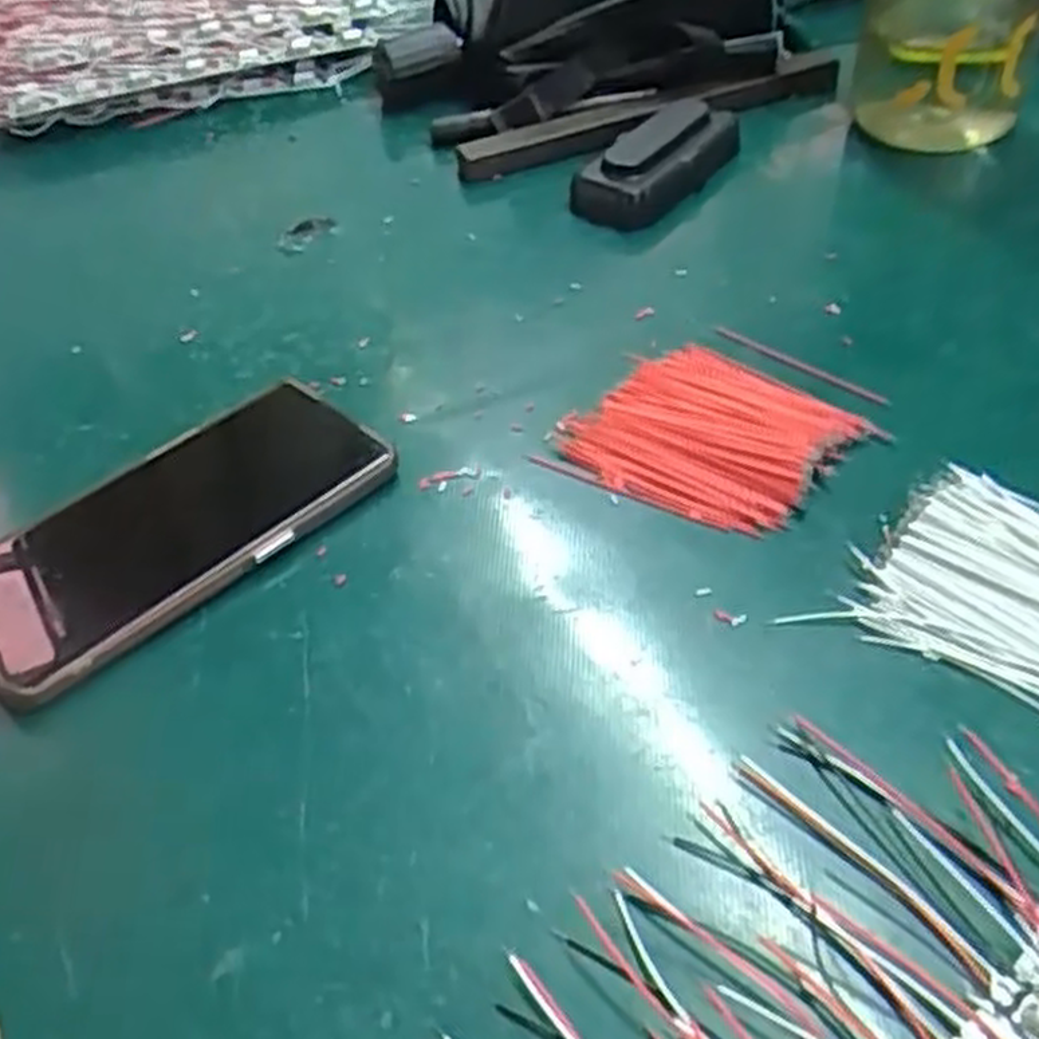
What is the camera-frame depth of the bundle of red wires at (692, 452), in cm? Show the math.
Opposite edges: (540, 463), (885, 433)
Actual size parallel to the image plane ~ 13.5 cm
Size in pixels = sqrt((885 - 540)**2 + (463 - 433)**2) = 346 px
Focal length ~ 1070 px
Depth = focal length * actual size / size in pixels = 1070 * 13.5 / 346 = 41.7 cm
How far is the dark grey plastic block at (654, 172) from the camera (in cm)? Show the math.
Opposite edges: (580, 218), (729, 111)
Actual size parallel to the image plane ~ 9.8 cm
Size in pixels = sqrt((729 - 580)**2 + (218 - 111)**2) = 183 px
Depth = focal length * actual size / size in pixels = 1070 * 9.8 / 183 = 57.3 cm
